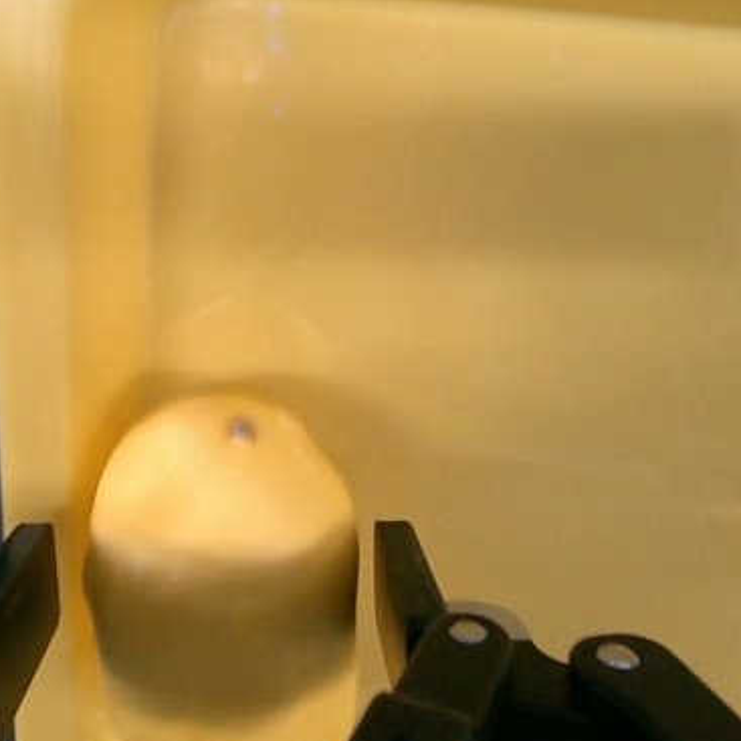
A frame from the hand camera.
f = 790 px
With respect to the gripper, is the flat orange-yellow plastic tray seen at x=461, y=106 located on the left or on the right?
right
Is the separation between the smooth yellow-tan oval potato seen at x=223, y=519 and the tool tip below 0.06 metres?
yes
